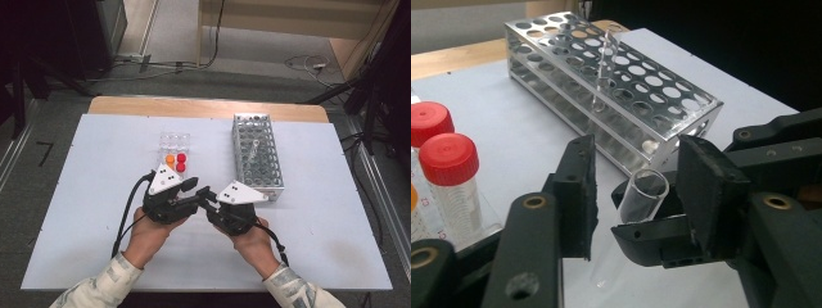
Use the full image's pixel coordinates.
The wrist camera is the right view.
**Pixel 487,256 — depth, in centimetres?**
About 7cm

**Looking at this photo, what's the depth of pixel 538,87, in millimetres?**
About 336mm

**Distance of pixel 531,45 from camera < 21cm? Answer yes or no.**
No

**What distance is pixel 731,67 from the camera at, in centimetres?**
About 108cm

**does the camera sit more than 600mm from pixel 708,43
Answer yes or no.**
Yes

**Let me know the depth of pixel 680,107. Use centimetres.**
About 26cm

